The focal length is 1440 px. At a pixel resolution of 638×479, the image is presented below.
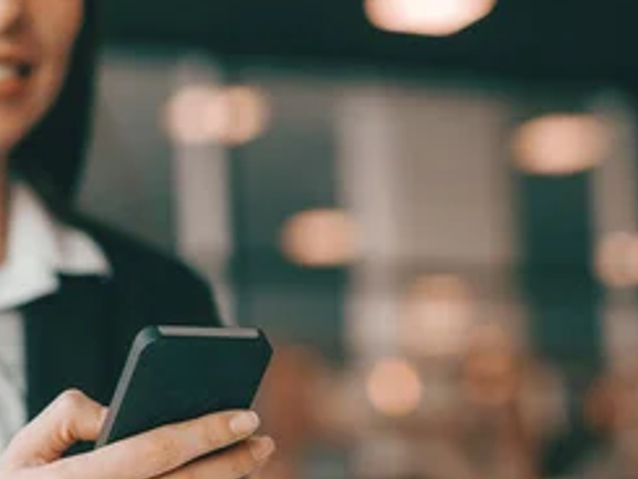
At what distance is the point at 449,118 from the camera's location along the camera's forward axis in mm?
9938

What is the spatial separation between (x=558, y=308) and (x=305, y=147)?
222cm

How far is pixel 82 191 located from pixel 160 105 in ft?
24.1

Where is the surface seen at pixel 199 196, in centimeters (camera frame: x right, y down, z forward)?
(-79, -28, 944)

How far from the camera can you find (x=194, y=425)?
80 cm

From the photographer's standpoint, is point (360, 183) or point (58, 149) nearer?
point (58, 149)

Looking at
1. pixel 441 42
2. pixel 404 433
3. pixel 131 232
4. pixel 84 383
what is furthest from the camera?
pixel 441 42

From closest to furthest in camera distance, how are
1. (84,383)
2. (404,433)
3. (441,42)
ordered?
(84,383)
(404,433)
(441,42)

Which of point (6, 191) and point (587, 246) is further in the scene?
point (587, 246)

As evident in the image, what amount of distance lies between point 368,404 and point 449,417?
99 cm

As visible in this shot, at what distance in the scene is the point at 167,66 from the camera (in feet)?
27.8

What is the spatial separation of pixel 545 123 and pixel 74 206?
352 inches

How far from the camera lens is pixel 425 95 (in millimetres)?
9715

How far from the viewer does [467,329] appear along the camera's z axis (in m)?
9.69

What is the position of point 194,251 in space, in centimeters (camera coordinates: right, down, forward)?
(-80, 8, 919)

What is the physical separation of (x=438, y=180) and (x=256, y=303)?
1522 millimetres

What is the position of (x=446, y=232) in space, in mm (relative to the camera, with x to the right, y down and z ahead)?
(879, -45, 10004)

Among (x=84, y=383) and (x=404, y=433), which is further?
(x=404, y=433)

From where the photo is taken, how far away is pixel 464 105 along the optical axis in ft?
32.6

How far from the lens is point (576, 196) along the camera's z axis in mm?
10693

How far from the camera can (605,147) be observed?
34.3 ft

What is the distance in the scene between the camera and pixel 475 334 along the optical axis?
29.6 feet

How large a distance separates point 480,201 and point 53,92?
903cm
